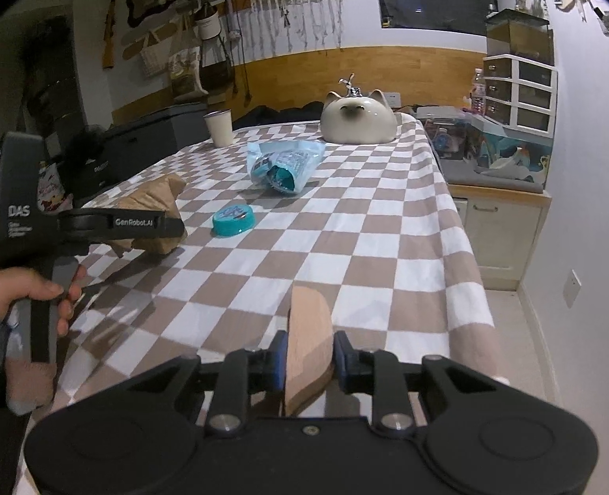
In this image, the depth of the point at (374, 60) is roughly 1305mm.
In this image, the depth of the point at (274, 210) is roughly 351mm.
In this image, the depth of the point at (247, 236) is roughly 304mm.
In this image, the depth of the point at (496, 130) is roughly 859mm.
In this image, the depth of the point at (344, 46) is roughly 1311mm.
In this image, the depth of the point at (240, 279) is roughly 240mm.
